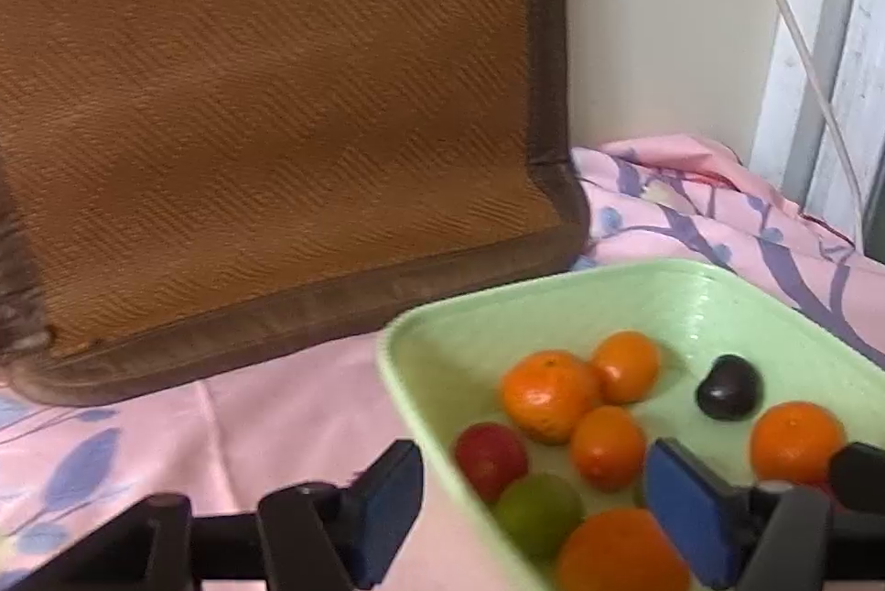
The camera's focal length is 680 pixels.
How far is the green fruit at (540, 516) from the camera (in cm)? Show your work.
Real span ≈ 2.5 cm
Endpoints: (509, 486), (565, 539)
Span in the image = √((565 - 509)² + (539 - 486)²) = 77 px
Distance from the camera = focal length × real span / span in the image = 680 × 2.5 / 77 = 22.1 cm
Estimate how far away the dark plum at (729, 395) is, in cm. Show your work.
Real span ≈ 2.9 cm
Endpoints: (714, 419), (750, 362)
Span in the image = √((750 - 714)² + (419 - 362)²) = 67 px
Distance from the camera = focal length × real span / span in the image = 680 × 2.9 / 67 = 29.4 cm
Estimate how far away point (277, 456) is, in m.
0.253
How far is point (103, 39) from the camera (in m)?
0.272
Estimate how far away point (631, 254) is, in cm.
43.3
